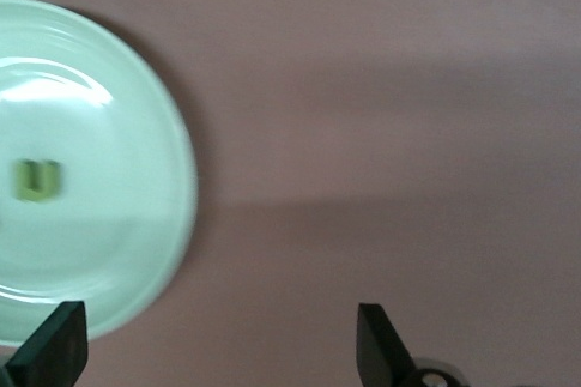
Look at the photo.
[request] Robot, is the green plate @ [103, 64] under 20 cm from your finger tips?
[reply] Yes
